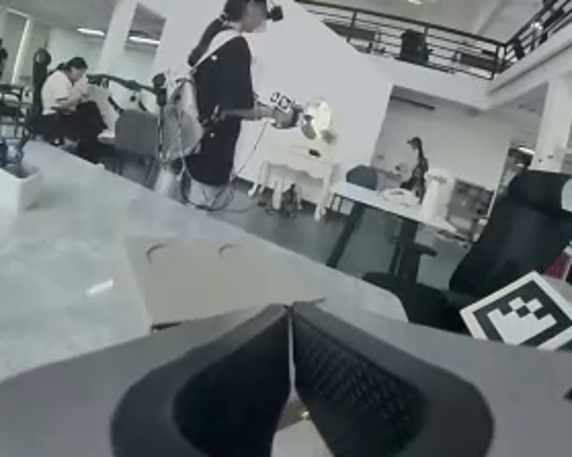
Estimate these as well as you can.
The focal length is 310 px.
Operator: How far away does the surface at 529,189 sit from the point where this was shot in m? Round it.
Robot: About 1.1 m.
Operator: When you look at this photo, can you tell me which of the two, the surface at 87,136 or the surface at 333,42, is positioned farther away from the camera that took it?
Robot: The surface at 333,42.
Operator: Which lies at the greater depth: the surface at 230,115 or the surface at 468,134?
Robot: The surface at 468,134.
